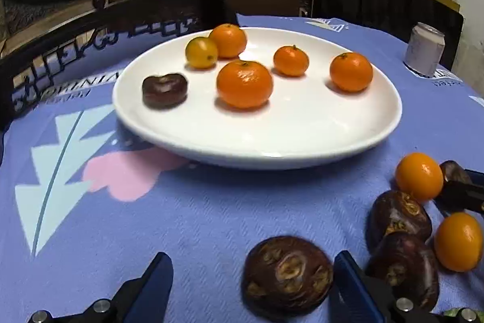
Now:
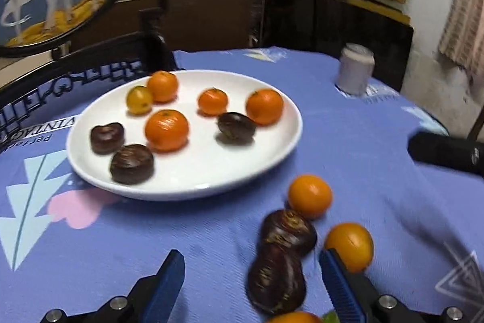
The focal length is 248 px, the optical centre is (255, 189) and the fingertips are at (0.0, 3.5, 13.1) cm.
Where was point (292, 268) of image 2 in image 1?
[430, 266]
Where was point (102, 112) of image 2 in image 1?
[154, 63]
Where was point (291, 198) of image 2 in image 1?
[401, 179]
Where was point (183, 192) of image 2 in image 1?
[276, 159]
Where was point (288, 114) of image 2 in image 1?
[379, 83]
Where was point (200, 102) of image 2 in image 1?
[276, 60]
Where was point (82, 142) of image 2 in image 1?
[133, 93]
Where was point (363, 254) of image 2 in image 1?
[475, 249]
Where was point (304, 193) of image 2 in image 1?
[418, 174]
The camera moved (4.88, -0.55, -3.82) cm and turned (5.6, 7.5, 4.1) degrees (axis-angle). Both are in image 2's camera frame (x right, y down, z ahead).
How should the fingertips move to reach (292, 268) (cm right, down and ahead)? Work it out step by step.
Same point in image 1: (430, 266)
Lens distortion: too large to triangulate
Estimated depth ≈ 13.3 cm
Right of the camera ≈ 2.1 cm
Down from the camera ≈ 4.4 cm
From the fingertips = (right, down, depth) - fingertips = (2.1, 4.4, 13.3) - (0.0, 3.5, 13.1) = (2.1, 0.9, 0.2) cm
Between the fingers? maybe
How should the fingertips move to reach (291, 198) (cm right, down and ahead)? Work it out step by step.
Same point in image 1: (401, 179)
Lens distortion: too large to triangulate
Estimated depth ≈ 19.3 cm
Right of the camera = (x - centre x) · depth / focal length = (291 - 255) · 19.3 / 248 = 2.8 cm
Down from the camera = (y - centre y) · depth / focal length = (198 - 189) · 19.3 / 248 = 0.7 cm
From the fingertips = (right, down, depth) - fingertips = (2.8, 0.7, 19.3) - (0.0, 3.5, 13.1) = (2.8, -2.8, 6.2) cm
Between the fingers? no
